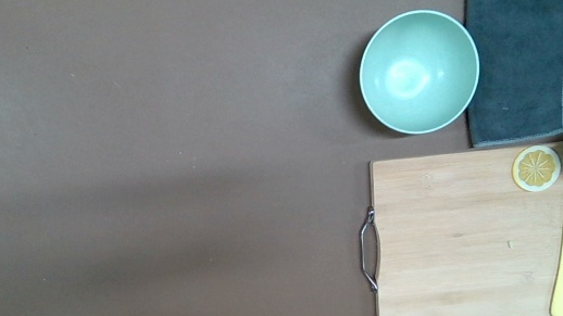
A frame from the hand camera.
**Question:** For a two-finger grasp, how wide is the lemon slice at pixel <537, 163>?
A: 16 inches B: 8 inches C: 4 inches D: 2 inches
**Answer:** D

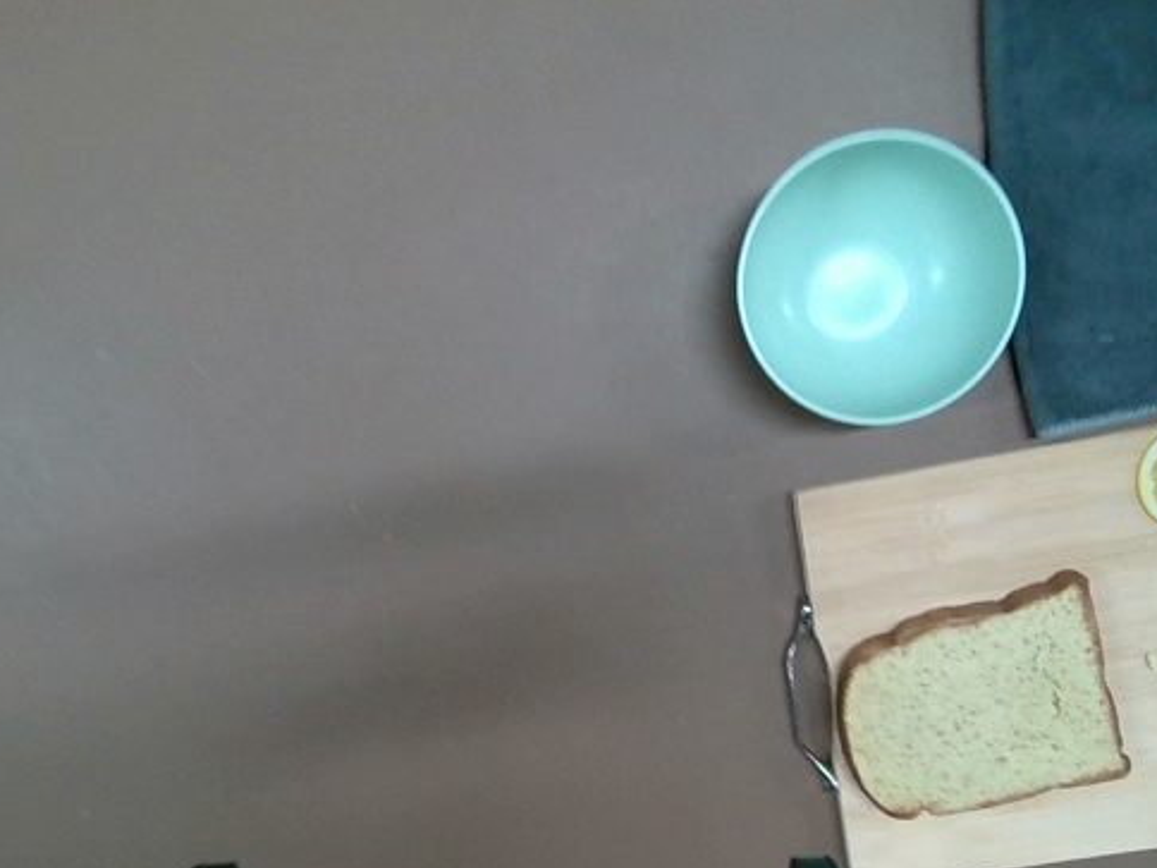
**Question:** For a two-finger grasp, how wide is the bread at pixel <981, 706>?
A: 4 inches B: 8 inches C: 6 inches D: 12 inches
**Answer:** C

